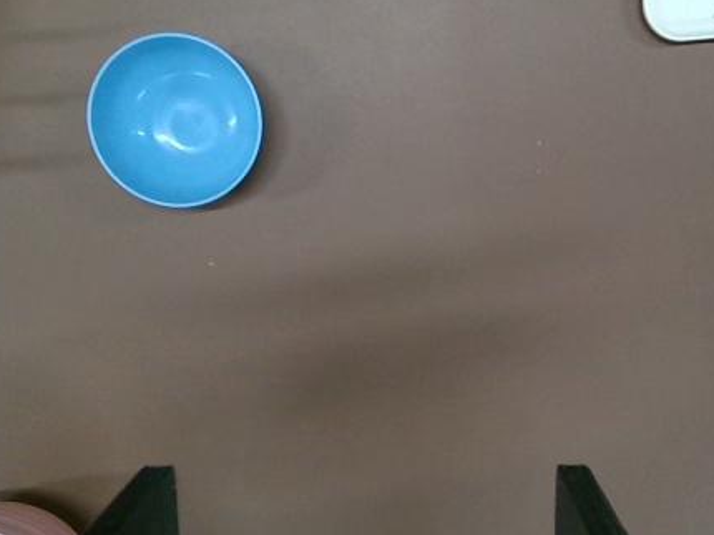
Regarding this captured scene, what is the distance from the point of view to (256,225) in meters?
0.576

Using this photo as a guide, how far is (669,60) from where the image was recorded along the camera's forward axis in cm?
53.5

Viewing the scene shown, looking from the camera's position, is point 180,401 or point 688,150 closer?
point 688,150

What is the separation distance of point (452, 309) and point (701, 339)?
241 millimetres

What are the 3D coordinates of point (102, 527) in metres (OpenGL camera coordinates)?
(-0.048, -0.049, -0.128)

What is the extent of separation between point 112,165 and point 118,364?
19.0cm

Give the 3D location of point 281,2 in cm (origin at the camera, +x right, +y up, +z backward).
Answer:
(-6.3, 22.2, -53.5)

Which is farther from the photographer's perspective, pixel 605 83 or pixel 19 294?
pixel 19 294

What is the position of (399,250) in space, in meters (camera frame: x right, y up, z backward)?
(0.039, 0.016, -0.577)

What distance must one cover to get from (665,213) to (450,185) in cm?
19.9

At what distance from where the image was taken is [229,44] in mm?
543

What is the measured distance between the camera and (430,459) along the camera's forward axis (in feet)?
2.032

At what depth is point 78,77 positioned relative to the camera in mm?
553

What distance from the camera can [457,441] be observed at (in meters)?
0.615

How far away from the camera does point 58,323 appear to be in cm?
60.0

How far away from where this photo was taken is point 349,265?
0.581m

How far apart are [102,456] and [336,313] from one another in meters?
0.259

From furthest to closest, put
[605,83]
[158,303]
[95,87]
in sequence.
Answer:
[158,303] > [605,83] > [95,87]

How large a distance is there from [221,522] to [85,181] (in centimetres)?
34.2

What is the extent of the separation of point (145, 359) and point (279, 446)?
0.147 meters

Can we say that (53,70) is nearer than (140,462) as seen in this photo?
Yes

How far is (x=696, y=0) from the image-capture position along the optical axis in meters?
0.523

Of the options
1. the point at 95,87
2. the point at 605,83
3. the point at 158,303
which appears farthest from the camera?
the point at 158,303
